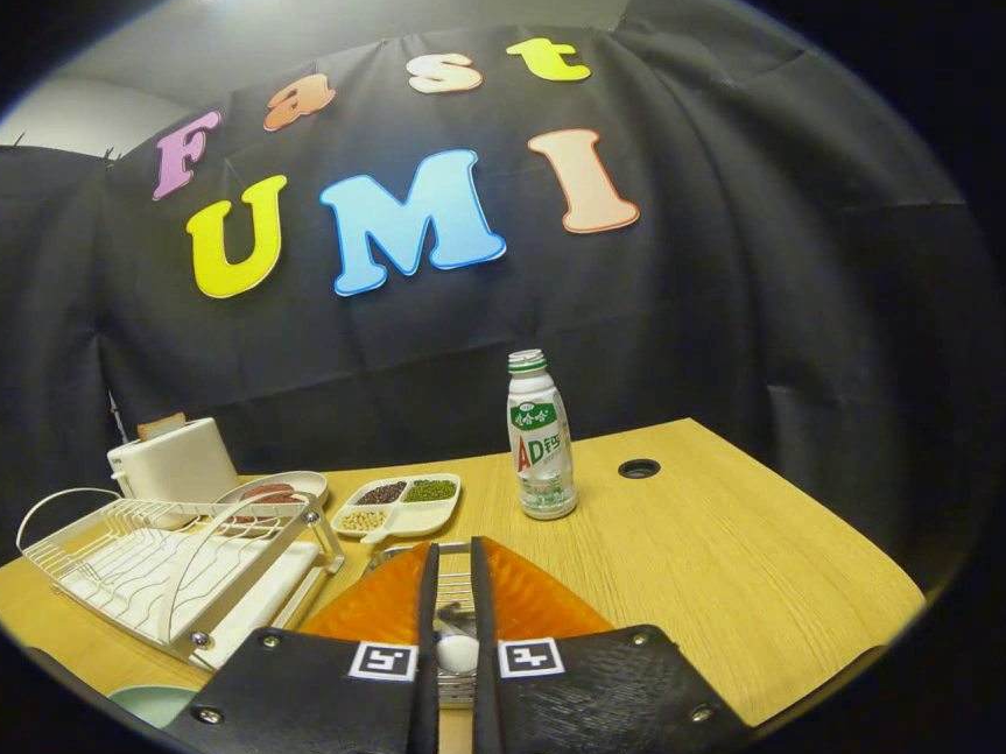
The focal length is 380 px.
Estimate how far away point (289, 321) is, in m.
0.71
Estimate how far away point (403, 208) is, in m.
0.66
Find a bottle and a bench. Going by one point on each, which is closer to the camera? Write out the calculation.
Bottle: pixel (541, 436), depth ~ 35.6 cm
Bench: pixel (730, 538), depth ~ 24.5 cm
Comparison: 24.5 < 35.6
Closer: bench
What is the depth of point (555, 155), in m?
0.62
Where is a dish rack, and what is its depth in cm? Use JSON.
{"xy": [170, 558], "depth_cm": 33.1}
